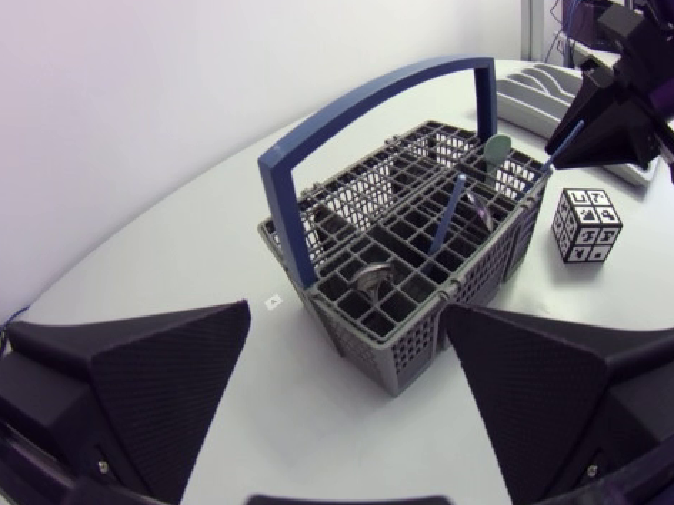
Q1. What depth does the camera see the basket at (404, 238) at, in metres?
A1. 0.231

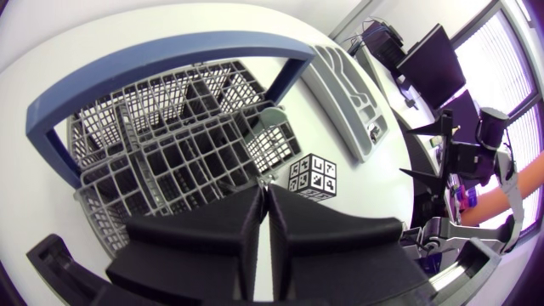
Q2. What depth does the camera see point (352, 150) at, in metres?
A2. 0.441

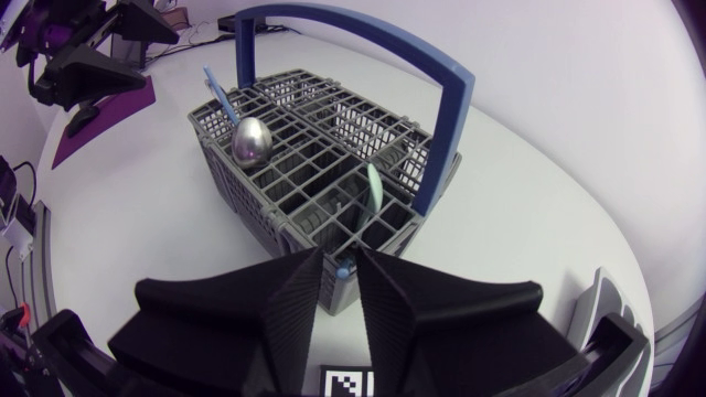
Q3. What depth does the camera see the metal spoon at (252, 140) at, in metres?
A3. 0.155

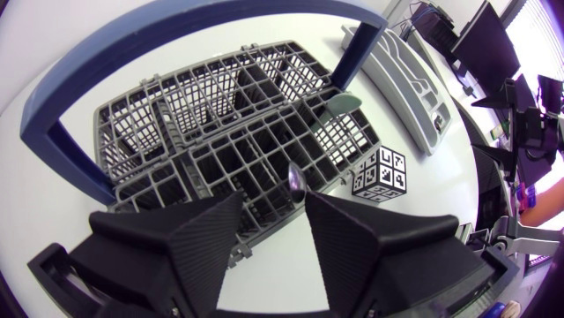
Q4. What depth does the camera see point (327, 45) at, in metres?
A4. 0.429

